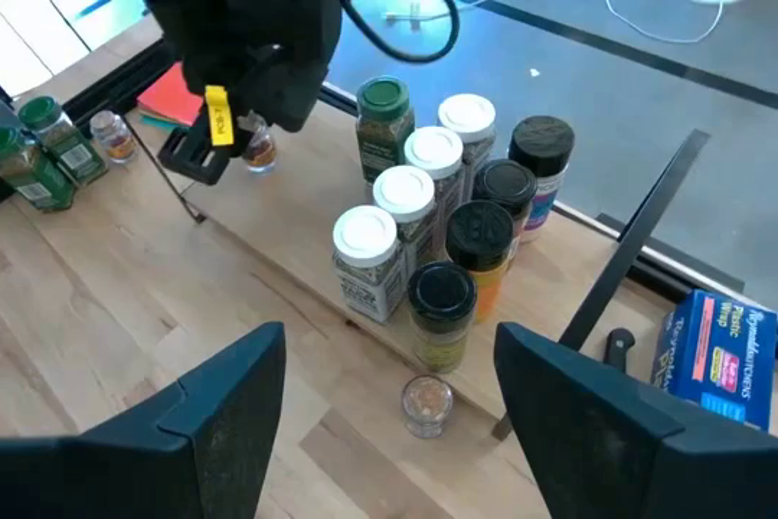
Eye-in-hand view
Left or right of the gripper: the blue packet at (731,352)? right
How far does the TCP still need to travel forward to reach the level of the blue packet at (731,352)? 20.1 cm
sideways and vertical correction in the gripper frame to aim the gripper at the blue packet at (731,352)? 27.2 cm right, 12.8 cm down
